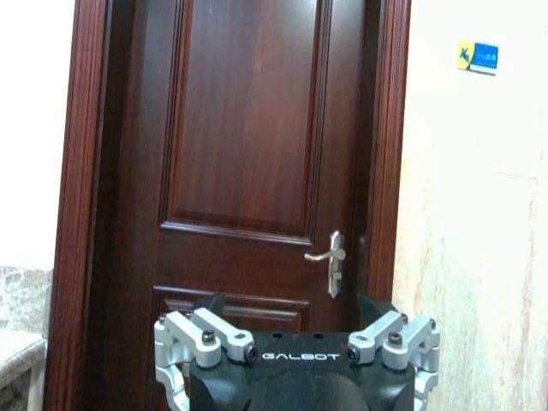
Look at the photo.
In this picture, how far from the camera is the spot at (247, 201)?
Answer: 80.1 centimeters
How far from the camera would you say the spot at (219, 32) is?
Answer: 80.4 centimeters
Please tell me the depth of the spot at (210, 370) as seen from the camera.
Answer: 12.4 centimeters
